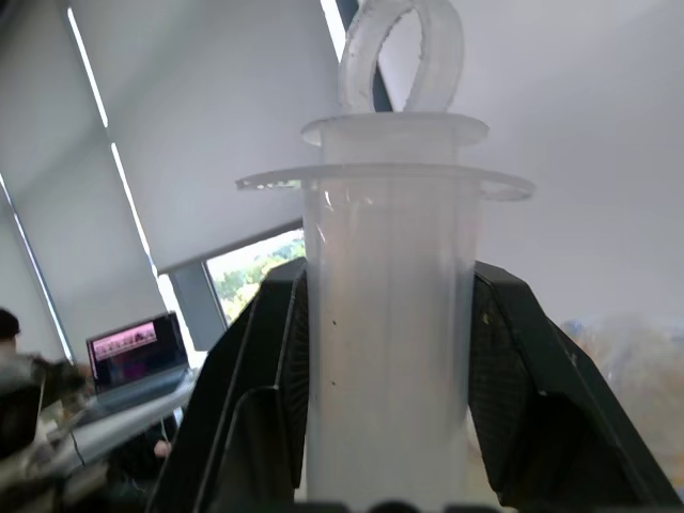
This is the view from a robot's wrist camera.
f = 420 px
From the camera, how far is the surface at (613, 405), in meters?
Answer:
Its depth is about 0.060 meters.
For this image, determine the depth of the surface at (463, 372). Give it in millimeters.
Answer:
I'd say 84 millimeters.
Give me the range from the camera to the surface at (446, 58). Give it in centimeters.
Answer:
Around 8.1 centimeters.
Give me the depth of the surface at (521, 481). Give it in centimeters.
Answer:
Somewhere near 6.7 centimeters.
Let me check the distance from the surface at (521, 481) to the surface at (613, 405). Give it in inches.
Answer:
Around 0.8 inches.
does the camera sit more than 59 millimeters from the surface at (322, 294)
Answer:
yes
